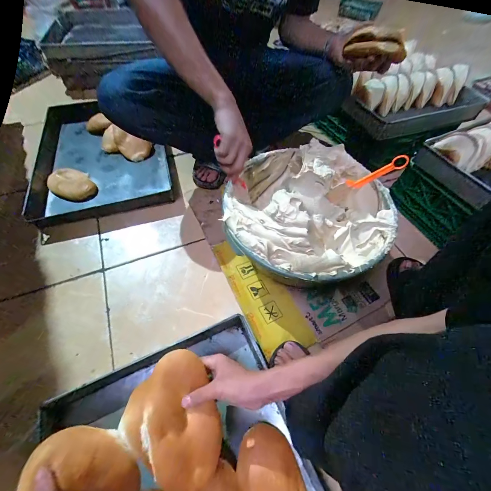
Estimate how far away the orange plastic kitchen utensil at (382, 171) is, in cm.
49.0
